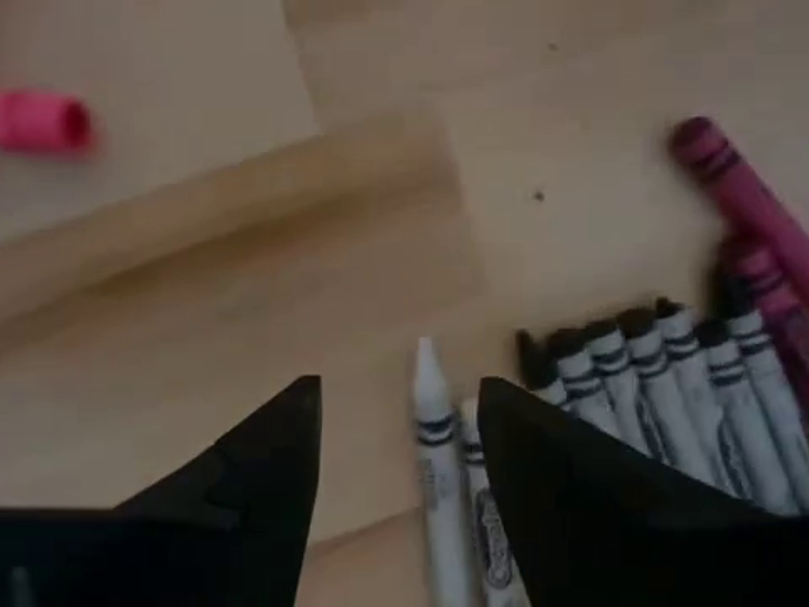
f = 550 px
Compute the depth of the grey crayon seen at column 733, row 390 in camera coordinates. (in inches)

5.3

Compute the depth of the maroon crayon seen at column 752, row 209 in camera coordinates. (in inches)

5.0

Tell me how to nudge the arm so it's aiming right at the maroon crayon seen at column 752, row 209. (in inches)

3.3 right / 1.3 up

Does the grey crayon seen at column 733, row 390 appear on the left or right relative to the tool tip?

right

